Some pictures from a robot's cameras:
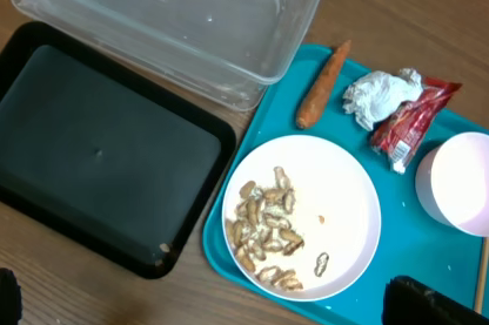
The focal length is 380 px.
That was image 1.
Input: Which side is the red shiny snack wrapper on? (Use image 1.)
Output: Right.
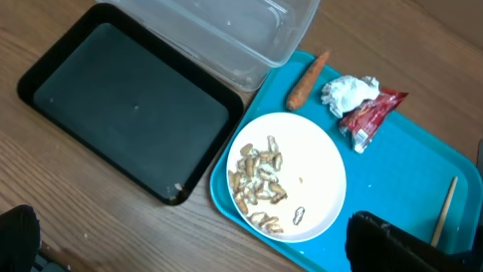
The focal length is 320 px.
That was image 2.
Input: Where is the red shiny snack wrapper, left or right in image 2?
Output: Right.
